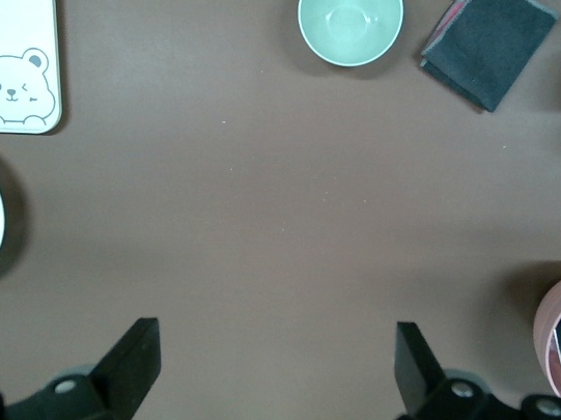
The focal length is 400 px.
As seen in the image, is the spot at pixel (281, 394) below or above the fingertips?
Below
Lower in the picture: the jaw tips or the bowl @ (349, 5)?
The jaw tips
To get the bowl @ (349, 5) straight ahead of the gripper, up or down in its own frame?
Up
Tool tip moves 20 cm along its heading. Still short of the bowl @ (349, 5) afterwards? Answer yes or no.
Yes
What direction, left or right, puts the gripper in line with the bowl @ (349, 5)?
Right
